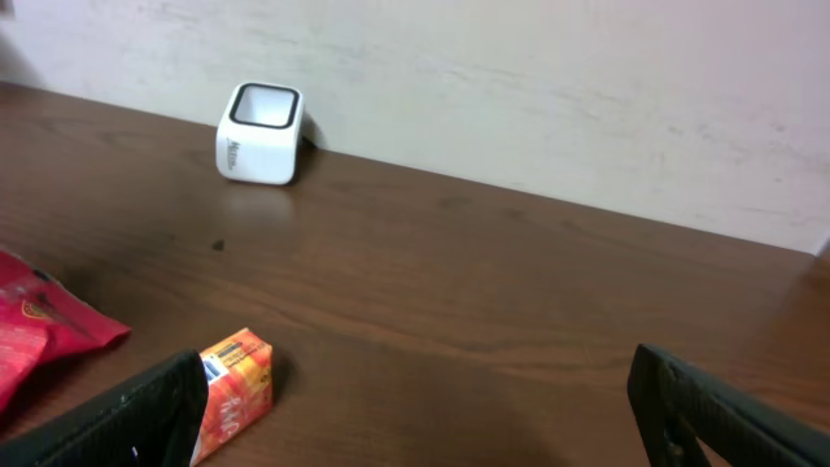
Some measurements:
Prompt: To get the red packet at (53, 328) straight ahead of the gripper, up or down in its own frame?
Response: down

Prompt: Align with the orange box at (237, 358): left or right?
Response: left

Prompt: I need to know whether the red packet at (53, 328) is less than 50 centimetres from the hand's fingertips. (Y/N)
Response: Y

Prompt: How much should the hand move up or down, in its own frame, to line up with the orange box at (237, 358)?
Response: 8.2 centimetres down

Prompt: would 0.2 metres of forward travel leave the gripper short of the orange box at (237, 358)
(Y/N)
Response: N

